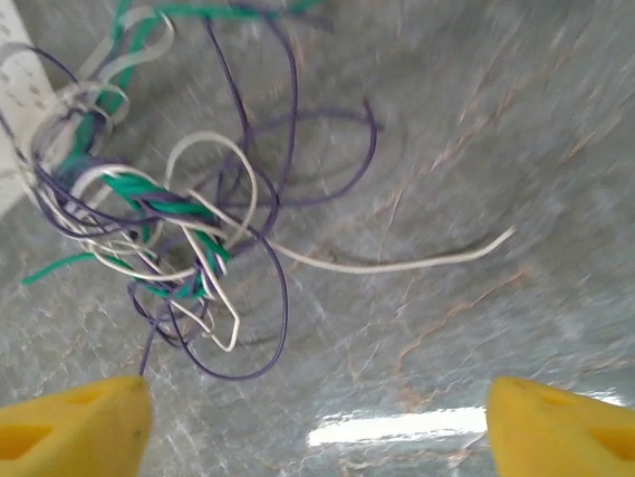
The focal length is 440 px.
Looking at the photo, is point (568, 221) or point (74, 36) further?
point (74, 36)

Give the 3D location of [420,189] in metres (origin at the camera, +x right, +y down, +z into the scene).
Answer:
(0.037, -0.018, 0.158)

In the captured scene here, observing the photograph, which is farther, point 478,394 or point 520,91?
point 478,394

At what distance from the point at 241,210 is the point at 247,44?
2.73 inches

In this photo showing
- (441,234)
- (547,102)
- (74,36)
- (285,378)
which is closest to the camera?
(547,102)

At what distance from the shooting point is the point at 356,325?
0.177 meters

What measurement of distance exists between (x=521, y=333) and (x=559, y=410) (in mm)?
82

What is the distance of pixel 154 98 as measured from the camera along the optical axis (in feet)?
0.667

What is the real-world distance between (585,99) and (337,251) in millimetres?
98

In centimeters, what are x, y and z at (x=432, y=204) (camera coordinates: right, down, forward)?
(4.1, -1.2, 15.7)

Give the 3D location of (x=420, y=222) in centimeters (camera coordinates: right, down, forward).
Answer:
(3.8, -0.6, 16.0)

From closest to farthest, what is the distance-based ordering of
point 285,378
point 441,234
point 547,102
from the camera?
1. point 547,102
2. point 441,234
3. point 285,378

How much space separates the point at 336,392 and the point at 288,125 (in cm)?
11.3

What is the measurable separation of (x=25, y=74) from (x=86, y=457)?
0.229m

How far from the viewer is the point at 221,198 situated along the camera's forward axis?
0.641 ft

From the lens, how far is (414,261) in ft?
0.535

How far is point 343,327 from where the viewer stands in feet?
0.591

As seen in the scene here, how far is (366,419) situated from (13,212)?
0.240 metres

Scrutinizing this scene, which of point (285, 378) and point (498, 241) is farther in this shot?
point (285, 378)

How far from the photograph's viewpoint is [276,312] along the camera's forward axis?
0.634 feet

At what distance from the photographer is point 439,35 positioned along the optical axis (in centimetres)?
14.7

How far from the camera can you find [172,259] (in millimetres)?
215

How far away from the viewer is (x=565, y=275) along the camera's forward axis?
0.142 metres
